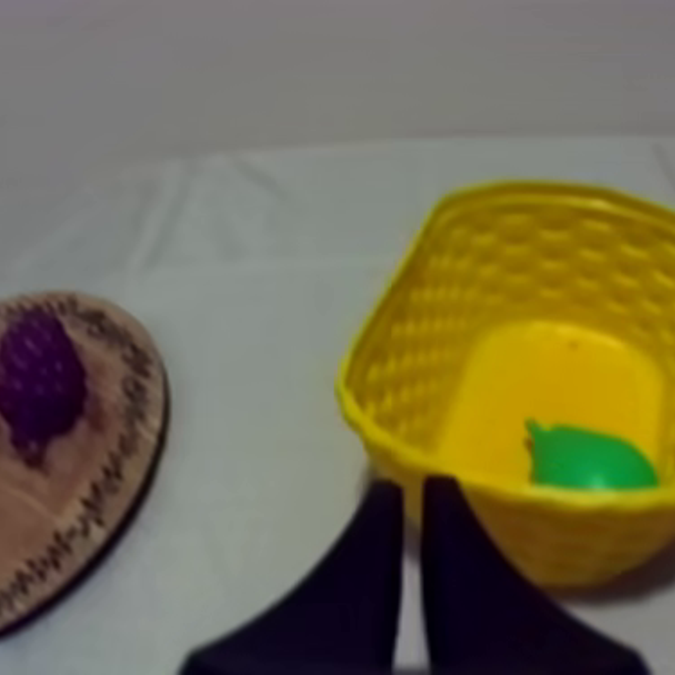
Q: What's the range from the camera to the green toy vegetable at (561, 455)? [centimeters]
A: 32.5
